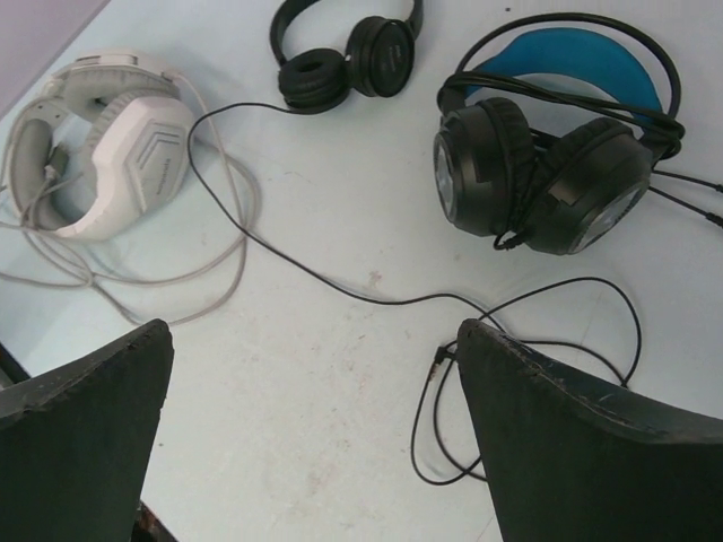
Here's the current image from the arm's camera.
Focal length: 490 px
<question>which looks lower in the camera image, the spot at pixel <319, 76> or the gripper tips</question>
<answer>the gripper tips</answer>
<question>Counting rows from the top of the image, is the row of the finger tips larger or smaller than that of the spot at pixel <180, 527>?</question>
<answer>smaller</answer>
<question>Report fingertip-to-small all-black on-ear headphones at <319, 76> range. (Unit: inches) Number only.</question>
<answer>13.9</answer>
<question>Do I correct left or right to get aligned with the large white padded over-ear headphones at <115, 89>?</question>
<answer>left</answer>
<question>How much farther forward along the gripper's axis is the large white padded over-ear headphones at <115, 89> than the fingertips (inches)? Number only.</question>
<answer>13.0</answer>
